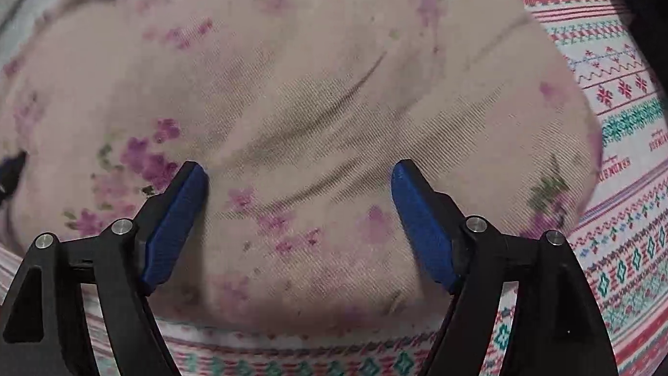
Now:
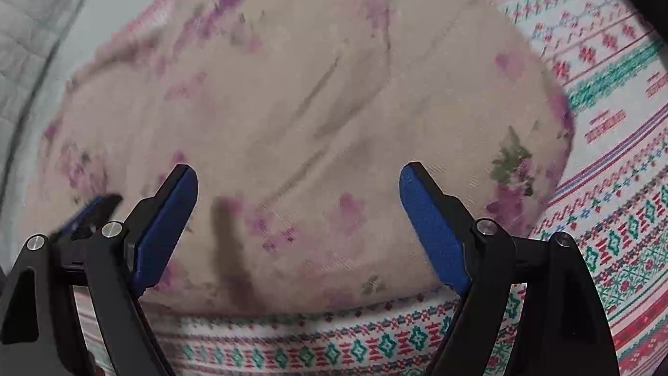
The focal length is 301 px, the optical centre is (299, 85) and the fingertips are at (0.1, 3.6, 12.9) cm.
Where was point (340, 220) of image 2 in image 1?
[367, 231]
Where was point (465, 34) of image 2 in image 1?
[514, 49]
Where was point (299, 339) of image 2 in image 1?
[298, 354]
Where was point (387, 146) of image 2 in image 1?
[429, 156]
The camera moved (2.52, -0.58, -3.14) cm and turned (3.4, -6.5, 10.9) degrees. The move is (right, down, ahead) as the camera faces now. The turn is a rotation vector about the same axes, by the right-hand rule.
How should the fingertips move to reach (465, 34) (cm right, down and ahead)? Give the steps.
In image 1: (514, 49)
Lens distortion: too large to triangulate
Estimated depth ≈ 12.5 cm
Right of the camera ≈ 7.8 cm
Down from the camera ≈ -2.4 cm
From the fingertips = (right, down, depth) − fingertips = (7.8, -2.4, 12.5) − (0.1, 3.6, 12.9) = (7.7, -6.0, -0.4) cm
Is that point where the fingertips would close? no
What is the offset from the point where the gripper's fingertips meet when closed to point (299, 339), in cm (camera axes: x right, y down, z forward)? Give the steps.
In image 1: (298, 354)
Lens distortion: too large to triangulate
Estimated depth ≈ 11.9 cm
Right of the camera ≈ 0.0 cm
Down from the camera ≈ 13.7 cm
From the fingertips = (right, down, depth) − fingertips = (0.0, 13.7, 11.9) − (0.1, 3.6, 12.9) = (-0.1, 10.1, -1.0) cm
Is that point where the fingertips would close? no
